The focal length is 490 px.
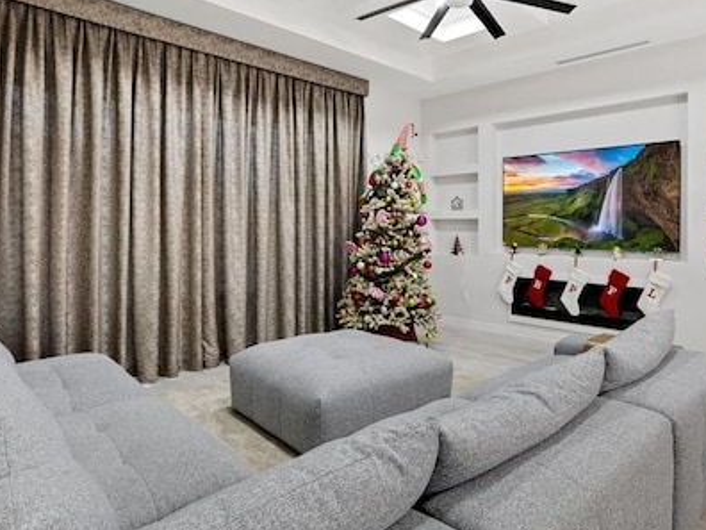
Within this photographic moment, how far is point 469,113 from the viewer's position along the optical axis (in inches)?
211

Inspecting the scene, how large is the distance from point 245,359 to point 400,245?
7.03ft

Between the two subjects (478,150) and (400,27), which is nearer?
(400,27)

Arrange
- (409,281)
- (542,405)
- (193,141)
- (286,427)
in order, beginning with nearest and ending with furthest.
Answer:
1. (542,405)
2. (286,427)
3. (193,141)
4. (409,281)

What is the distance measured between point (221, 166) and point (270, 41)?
44.3 inches

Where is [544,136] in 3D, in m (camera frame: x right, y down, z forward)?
(1.98, -1.33, 4.80)

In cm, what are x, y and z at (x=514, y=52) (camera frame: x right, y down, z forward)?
(149, -195, 426)

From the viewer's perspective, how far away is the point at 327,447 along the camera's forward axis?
1073 mm

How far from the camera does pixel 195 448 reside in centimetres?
177

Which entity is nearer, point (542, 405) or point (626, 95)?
point (542, 405)

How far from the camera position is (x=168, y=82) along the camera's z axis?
3.74 meters

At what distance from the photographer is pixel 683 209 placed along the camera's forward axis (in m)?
3.90

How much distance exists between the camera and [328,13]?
3924 millimetres

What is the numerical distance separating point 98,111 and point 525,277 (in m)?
4.05

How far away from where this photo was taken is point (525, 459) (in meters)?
1.31

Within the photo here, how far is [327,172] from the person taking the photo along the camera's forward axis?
485cm

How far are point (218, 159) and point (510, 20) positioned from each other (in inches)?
107

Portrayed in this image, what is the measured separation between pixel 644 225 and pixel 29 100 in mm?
4768

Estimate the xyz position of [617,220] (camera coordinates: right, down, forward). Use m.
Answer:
(2.45, -0.42, 4.30)

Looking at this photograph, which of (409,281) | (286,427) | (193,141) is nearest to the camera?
(286,427)

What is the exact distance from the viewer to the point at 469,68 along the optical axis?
4652 mm

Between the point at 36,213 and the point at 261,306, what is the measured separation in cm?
180

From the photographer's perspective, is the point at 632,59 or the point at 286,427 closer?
the point at 286,427
